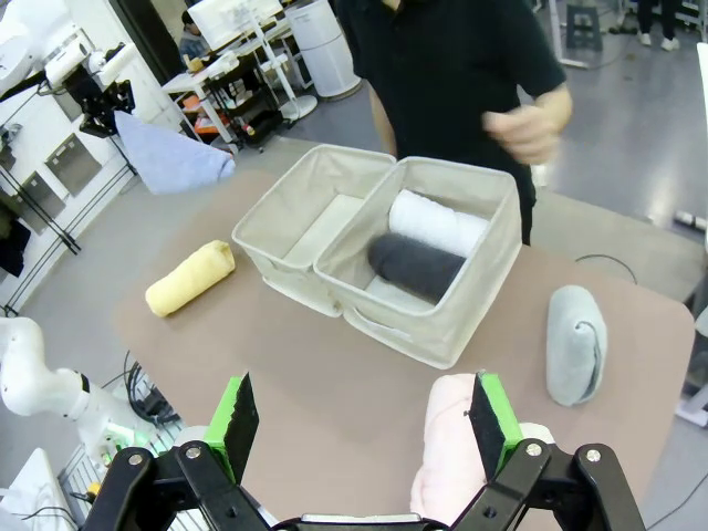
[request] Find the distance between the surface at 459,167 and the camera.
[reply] about 62.9 centimeters
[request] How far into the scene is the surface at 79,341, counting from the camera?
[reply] about 243.6 centimeters
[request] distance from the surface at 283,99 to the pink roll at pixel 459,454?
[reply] about 335.2 centimeters
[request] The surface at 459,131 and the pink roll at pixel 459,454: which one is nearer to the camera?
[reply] the pink roll at pixel 459,454
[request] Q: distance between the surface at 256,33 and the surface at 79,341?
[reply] about 264.4 centimeters
